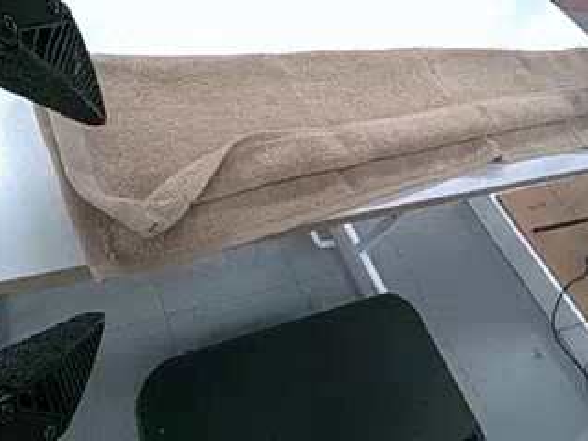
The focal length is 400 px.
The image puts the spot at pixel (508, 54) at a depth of 54.6 cm.
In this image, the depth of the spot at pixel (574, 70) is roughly 59.9 cm.
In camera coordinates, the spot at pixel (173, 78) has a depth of 29.5 cm.
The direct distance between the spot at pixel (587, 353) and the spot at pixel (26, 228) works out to 179.6 cm.
